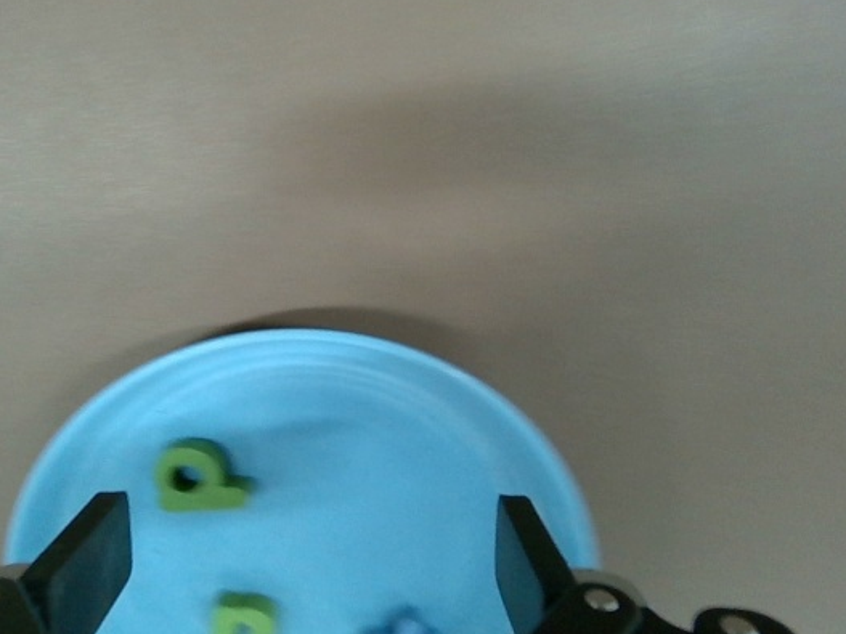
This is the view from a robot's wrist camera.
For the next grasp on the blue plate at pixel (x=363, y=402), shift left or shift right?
Right.
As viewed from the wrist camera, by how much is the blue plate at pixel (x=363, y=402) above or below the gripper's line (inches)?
Up: 0.8 in.
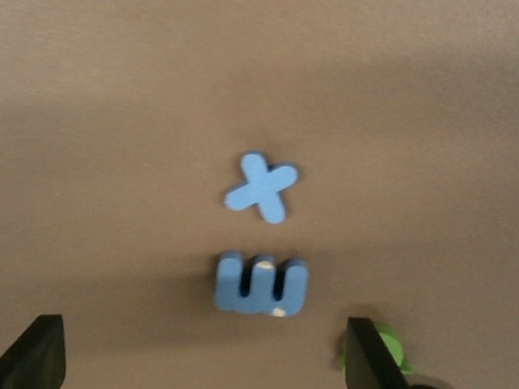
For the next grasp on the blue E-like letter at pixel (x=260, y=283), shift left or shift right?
Right.
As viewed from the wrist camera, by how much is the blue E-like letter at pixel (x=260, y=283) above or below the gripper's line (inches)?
Up: 0.4 in.
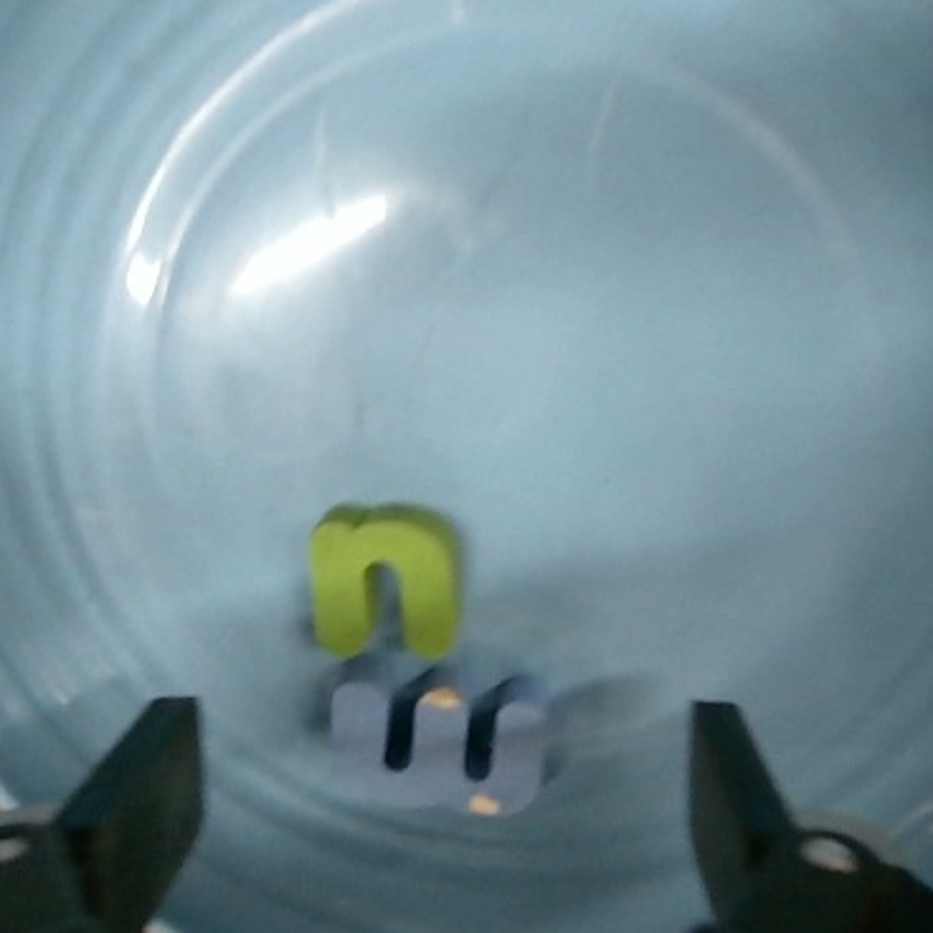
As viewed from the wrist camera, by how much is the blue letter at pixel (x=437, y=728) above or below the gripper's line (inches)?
Up: 0.3 in.
